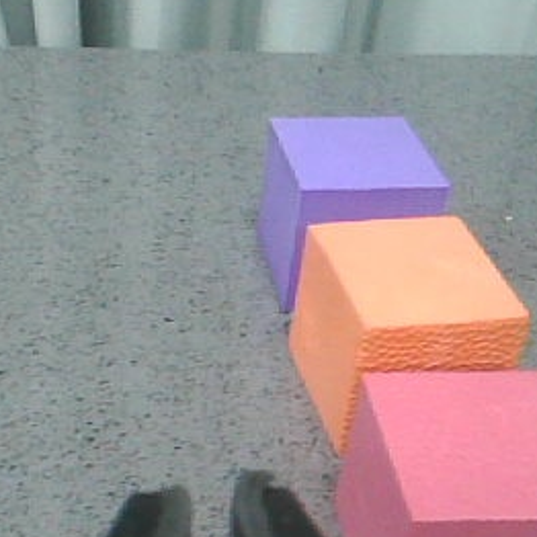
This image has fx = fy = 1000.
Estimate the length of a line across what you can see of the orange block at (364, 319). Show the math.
Physical size ≈ 8.2 cm
Edge pixels: (292, 356), (489, 258)
Size in pixels = √((489 − 292)² + (356 − 258)²) = 220 px
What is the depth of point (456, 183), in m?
0.52
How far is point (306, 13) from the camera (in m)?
0.63
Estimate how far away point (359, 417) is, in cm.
30.4
